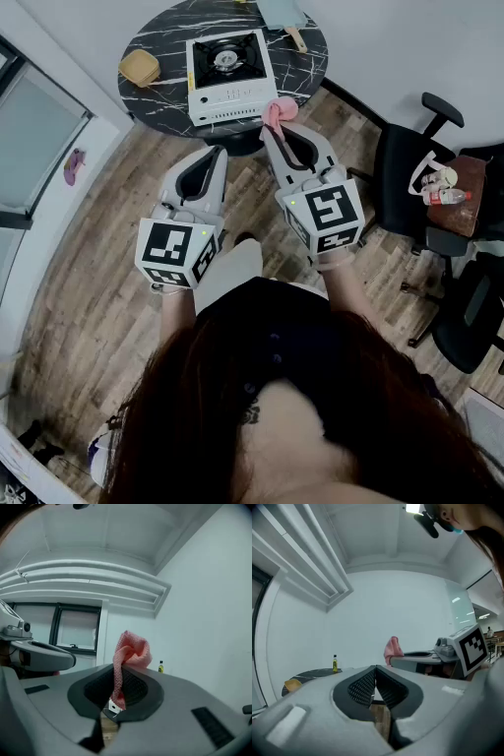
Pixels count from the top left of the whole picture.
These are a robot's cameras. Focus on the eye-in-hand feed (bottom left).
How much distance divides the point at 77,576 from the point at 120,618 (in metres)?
0.958

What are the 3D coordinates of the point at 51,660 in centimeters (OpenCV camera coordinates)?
(-9.8, 4.2, 7.1)

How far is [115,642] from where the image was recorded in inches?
48.16

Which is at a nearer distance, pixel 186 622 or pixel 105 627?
pixel 186 622

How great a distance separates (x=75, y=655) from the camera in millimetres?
1251

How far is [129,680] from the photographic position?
0.273 feet

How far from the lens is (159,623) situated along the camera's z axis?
1383 millimetres

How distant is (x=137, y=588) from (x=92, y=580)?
2.801 feet

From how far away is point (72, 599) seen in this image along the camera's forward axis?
1109 millimetres

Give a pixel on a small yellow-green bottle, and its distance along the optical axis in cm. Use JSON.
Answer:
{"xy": [161, 667], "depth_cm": 82.0}

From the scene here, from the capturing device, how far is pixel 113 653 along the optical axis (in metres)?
1.188

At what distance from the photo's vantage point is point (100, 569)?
1204mm

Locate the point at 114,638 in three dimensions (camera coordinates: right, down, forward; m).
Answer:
(-0.184, 0.145, 1.229)

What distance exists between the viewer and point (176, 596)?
0.988m

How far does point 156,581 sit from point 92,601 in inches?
44.53

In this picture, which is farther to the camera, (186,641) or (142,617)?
(142,617)

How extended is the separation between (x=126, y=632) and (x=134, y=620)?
130.3 cm
